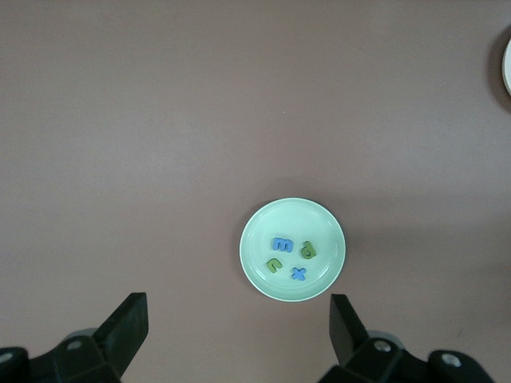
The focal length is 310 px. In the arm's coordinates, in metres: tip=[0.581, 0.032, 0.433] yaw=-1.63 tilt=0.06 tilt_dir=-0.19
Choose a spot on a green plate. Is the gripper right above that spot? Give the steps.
Green plate: pixel (259, 231)
Where the gripper would land: (251, 221)
Error right in the picture ~ 0.013 m
Error up in the picture ~ -0.023 m
Picture right, in the arm's axes = (cos(yaw), sin(yaw)) = (cos(-1.63), sin(-1.63)) = (-0.059, -0.998)
Picture up, in the arm's axes = (-sin(yaw), cos(yaw)) = (0.998, -0.059)
Move = error right * picture right + error up * picture up = 0.013 * (-0.059, -0.998) + (-0.023) * (0.998, -0.059) = (-0.024, -0.012) m
New position = tip + move = (0.581, 0.032) + (-0.024, -0.012) = (0.557, 0.020) m
Distance to move = sqrt((-0.024)**2 + (-0.012)**2) = 0.027 m
Lined up (within 0.02 m)? 0.027 >= 0.02, so no
